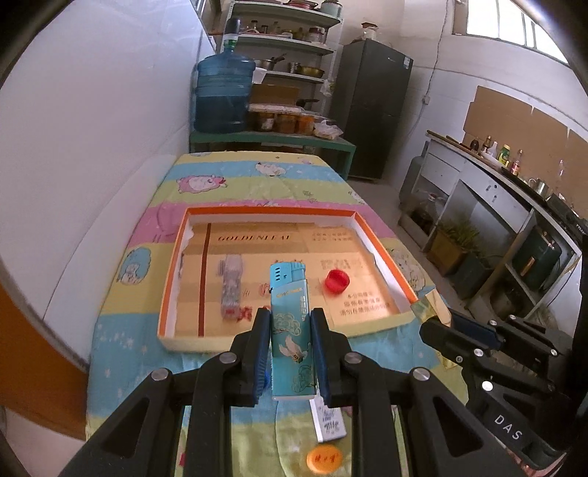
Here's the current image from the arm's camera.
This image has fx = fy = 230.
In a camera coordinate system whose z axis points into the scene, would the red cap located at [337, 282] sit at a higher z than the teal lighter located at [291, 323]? Yes.
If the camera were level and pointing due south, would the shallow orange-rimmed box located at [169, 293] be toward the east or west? East.
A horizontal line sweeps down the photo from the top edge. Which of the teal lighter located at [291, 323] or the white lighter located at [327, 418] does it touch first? The teal lighter.
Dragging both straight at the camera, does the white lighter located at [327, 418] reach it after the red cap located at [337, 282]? No.
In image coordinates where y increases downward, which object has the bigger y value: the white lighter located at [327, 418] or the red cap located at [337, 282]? The white lighter.
